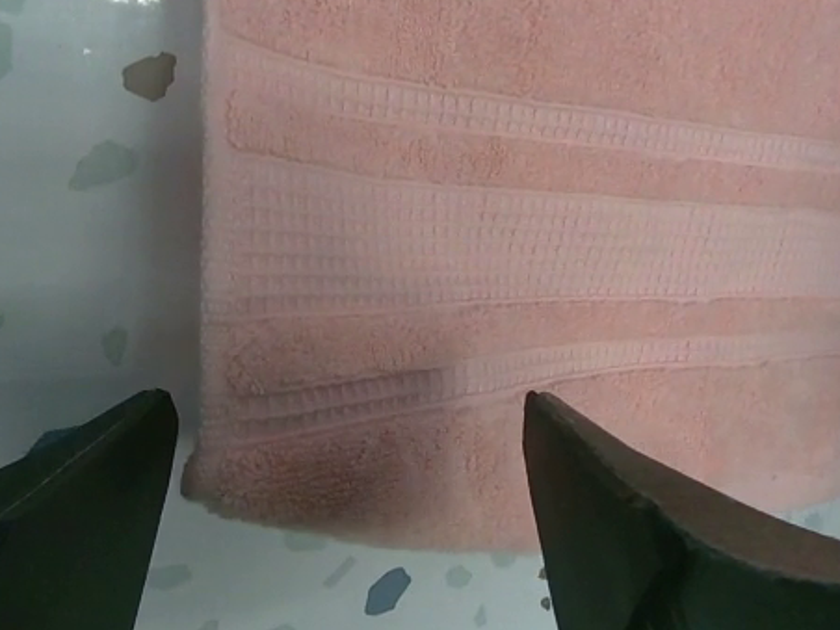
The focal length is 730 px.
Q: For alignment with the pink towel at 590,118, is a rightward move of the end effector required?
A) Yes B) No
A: A)
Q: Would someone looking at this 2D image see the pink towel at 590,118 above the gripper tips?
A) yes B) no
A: A)
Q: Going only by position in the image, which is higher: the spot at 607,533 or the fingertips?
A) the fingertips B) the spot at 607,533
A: A)
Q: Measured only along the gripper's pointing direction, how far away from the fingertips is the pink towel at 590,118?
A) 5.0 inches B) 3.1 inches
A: B)
